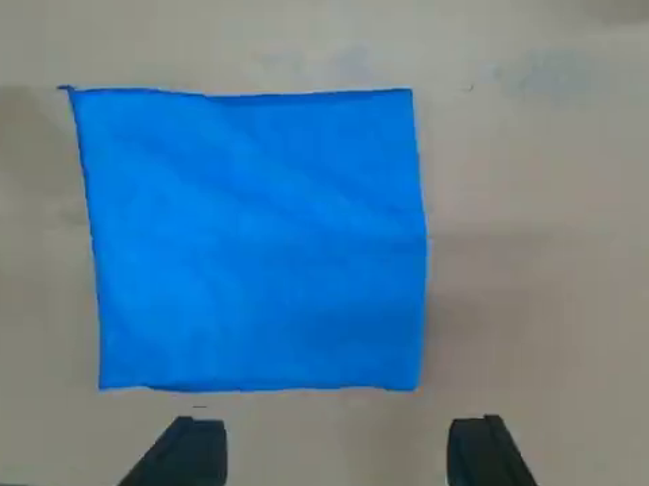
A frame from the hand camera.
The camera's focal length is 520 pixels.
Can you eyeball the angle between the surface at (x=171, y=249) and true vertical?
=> 88 deg
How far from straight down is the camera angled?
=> 12 deg
